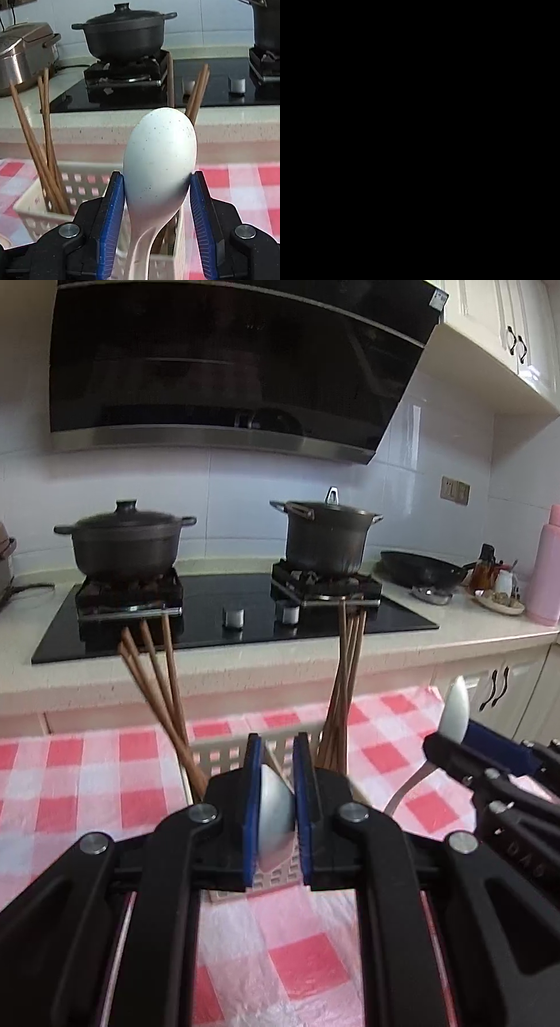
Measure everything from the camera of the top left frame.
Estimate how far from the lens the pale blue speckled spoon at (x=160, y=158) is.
Approximately 115 mm

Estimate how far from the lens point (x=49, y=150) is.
Approximately 282 mm

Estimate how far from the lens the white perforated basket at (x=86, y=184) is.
Approximately 294 mm

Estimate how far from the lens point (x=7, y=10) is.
Approximately 1037 mm

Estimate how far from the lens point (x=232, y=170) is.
Approximately 480 mm

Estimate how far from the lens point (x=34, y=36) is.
Approximately 809 mm

